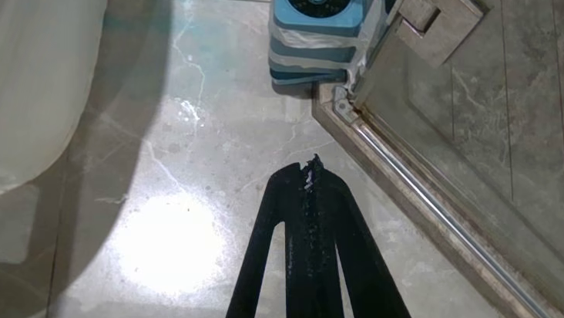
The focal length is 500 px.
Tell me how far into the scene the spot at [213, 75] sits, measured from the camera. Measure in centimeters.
71.8 cm
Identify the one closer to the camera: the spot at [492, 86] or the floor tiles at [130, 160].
the spot at [492, 86]
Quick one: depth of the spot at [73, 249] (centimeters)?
62.4 cm
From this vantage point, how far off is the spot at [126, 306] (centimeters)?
60.7 cm
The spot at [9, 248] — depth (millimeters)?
617 mm
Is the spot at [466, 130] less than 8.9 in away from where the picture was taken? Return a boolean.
false
